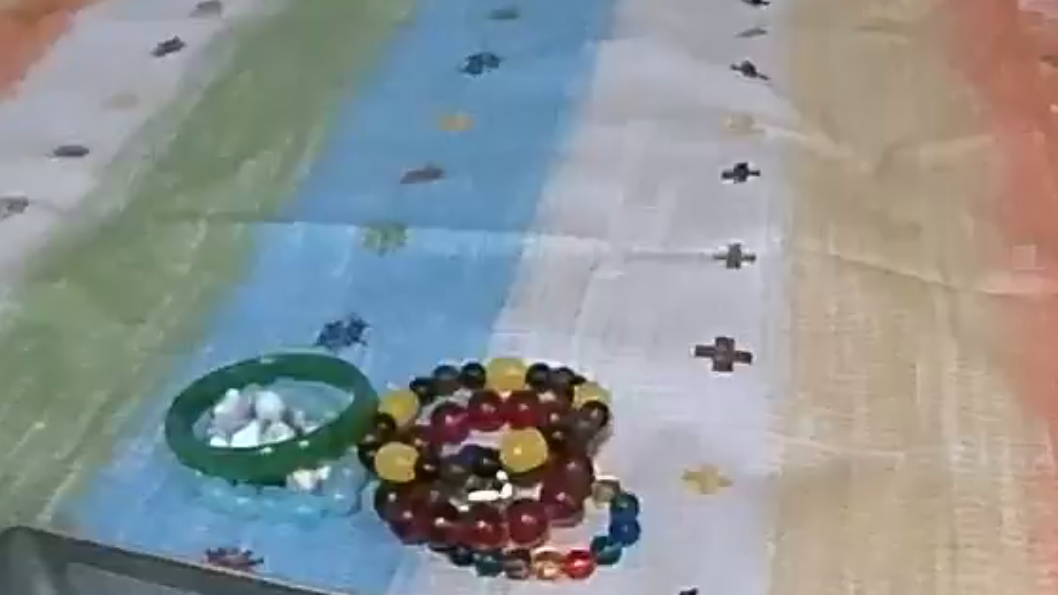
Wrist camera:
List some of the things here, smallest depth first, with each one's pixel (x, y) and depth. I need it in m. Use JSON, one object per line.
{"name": "beaded bracelet", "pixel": [474, 463], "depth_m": 0.367}
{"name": "green bangle", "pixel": [334, 440], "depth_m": 0.382}

